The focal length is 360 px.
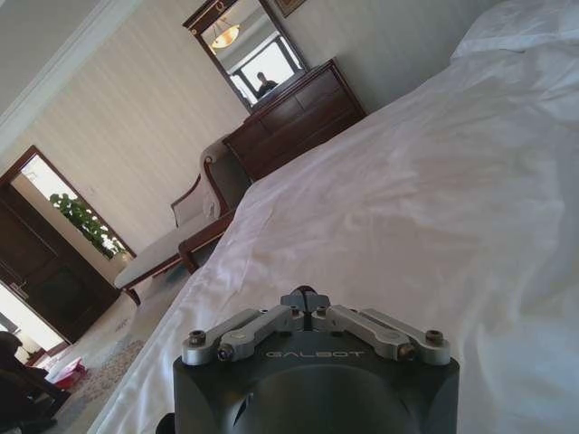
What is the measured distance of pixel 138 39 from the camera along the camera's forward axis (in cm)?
329.8

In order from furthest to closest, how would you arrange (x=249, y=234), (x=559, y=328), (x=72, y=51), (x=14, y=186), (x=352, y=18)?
(x=14, y=186)
(x=72, y=51)
(x=352, y=18)
(x=249, y=234)
(x=559, y=328)

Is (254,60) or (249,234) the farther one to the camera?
(254,60)

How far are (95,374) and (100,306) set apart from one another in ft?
6.598

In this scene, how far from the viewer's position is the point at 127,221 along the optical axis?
4.229m

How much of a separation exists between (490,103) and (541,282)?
523mm

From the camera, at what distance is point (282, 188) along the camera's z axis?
4.051ft

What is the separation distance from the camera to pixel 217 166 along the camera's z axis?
310.1cm

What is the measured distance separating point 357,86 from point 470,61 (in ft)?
7.036

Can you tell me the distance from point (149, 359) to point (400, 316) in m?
0.581

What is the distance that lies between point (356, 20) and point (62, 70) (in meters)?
2.898

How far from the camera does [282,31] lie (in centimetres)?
304.5

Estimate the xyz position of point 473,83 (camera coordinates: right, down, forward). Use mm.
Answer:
(494, -356, 922)

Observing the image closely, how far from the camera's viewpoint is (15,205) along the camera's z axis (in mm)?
4331

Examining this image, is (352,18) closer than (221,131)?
Yes

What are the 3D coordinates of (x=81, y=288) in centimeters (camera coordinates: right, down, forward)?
(-262.7, 90.2, 454.2)

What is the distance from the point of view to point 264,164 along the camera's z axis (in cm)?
315.4

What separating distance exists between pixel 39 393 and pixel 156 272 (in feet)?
4.509

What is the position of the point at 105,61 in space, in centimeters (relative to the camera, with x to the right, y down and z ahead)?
(-176.2, -154.3, 344.0)

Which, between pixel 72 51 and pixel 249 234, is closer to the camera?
pixel 249 234

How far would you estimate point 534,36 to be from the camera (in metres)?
0.870

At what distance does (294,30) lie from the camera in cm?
306.7

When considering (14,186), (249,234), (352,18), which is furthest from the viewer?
(14,186)
